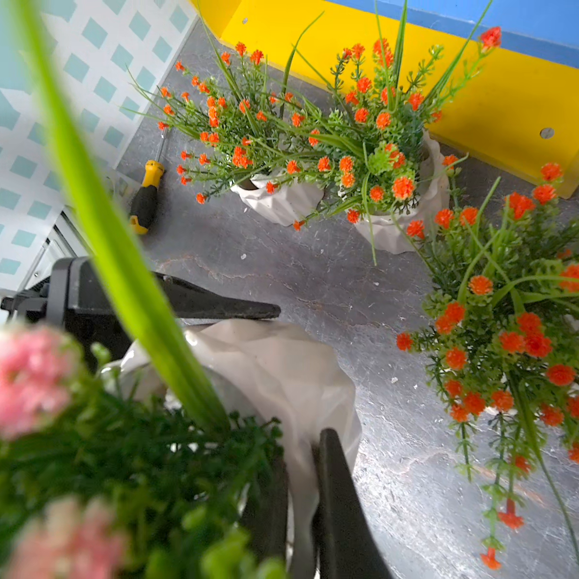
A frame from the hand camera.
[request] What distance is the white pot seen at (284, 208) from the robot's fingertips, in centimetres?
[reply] 28.2
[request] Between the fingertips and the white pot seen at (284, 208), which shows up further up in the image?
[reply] the white pot seen at (284, 208)
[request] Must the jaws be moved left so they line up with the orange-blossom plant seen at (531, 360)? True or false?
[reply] false
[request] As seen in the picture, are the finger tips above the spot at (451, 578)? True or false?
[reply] true
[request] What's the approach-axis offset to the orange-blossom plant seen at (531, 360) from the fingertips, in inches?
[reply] 1.8
